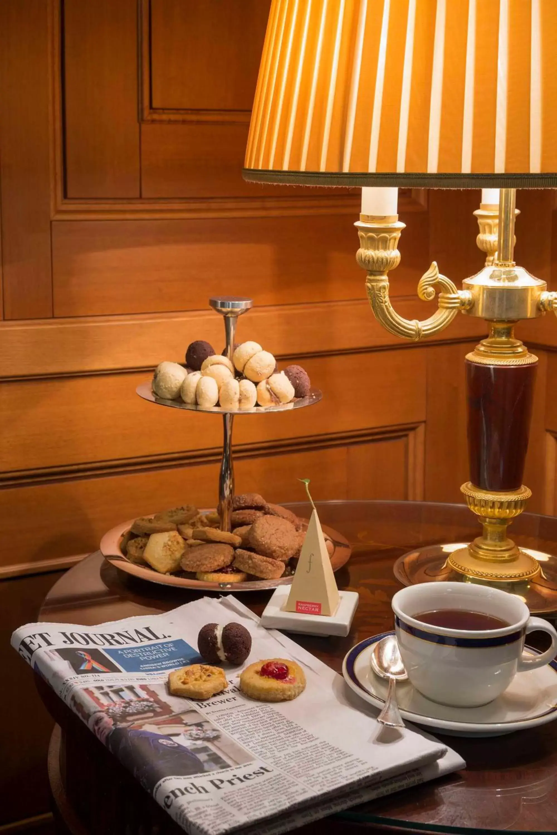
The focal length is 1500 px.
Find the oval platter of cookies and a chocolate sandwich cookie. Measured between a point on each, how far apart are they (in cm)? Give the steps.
Oval platter of cookies: pixel (215, 549), depth ≈ 135.2 cm
Chocolate sandwich cookie: pixel (224, 643), depth ≈ 116.1 cm
Offset across the image ≈ 5.8 cm
Depth offset = 135.2 - 116.1 = 19.1 cm
Distance = √(offset across the image² + depth offset²) = √(5.8² + 19.1²) = 20.0 cm
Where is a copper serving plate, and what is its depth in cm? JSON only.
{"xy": [190, 582], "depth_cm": 132.1}
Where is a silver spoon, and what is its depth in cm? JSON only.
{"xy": [391, 672], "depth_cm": 112.9}
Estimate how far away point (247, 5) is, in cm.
180.1
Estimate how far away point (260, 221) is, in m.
1.880
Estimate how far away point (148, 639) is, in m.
1.202
